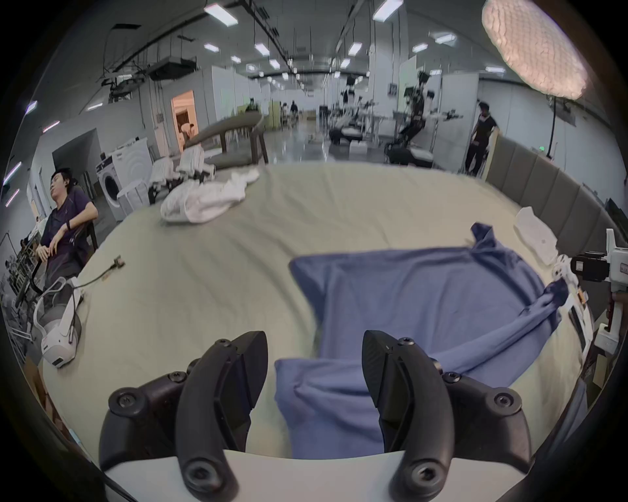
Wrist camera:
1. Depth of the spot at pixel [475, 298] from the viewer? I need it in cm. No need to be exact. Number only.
26
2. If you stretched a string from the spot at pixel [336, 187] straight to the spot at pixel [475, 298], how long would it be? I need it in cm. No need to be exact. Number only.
50
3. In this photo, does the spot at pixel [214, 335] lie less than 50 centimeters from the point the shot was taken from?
Yes.
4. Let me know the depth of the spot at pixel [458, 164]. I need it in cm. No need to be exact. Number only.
209
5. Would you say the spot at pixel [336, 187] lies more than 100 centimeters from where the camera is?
No.
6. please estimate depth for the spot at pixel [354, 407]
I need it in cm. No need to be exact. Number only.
15
